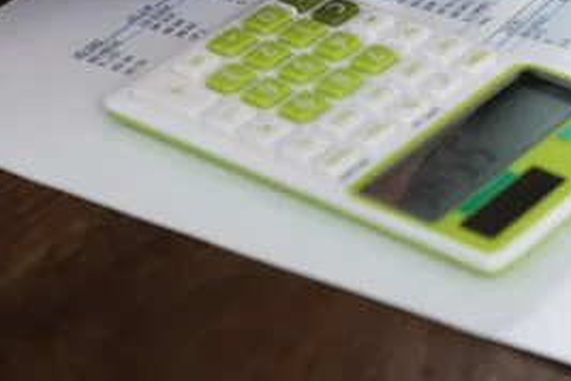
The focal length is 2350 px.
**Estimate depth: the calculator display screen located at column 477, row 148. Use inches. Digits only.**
22.4

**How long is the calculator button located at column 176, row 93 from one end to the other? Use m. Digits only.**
0.020

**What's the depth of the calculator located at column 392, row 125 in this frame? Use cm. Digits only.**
57.3

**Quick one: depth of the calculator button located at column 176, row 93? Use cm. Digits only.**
58.9

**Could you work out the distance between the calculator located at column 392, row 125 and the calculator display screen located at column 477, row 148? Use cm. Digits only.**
2.2

